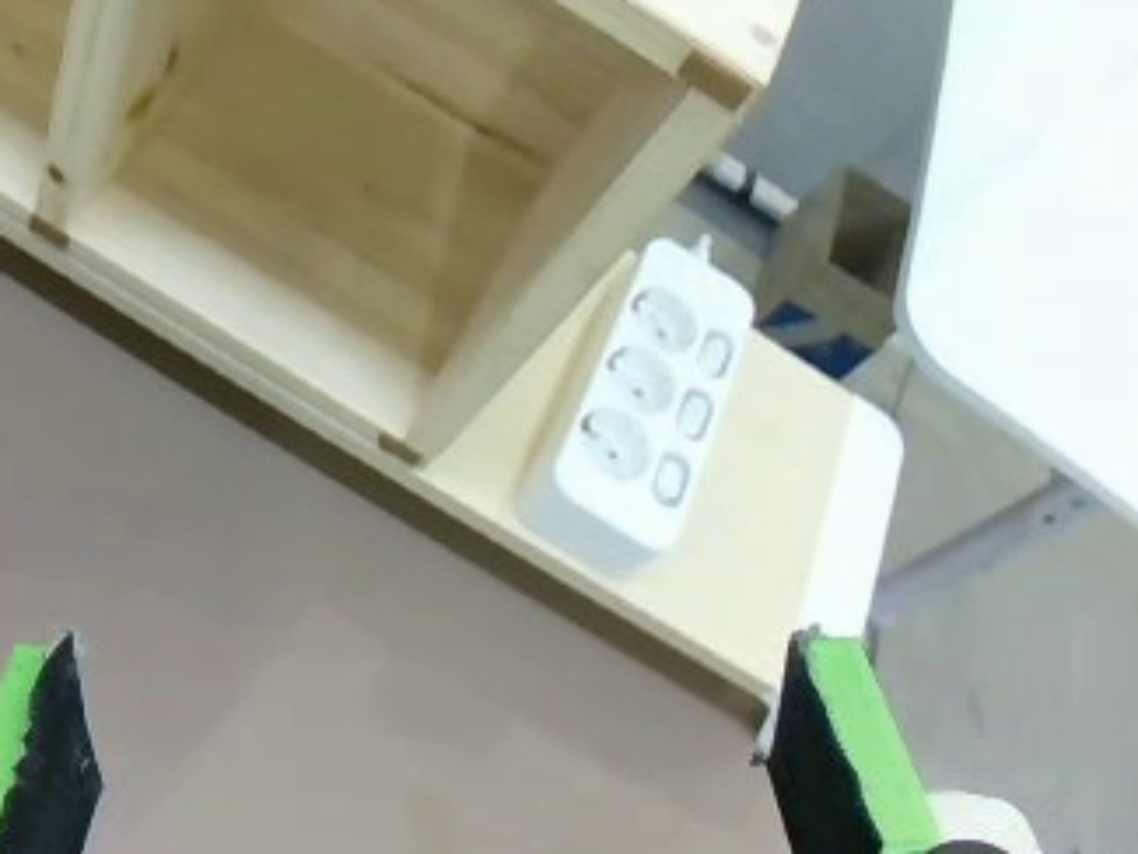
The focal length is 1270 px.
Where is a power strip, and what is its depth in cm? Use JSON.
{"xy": [653, 414], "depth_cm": 60.1}
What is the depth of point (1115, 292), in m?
1.000
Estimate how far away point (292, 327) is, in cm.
58.3
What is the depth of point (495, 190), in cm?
65.9
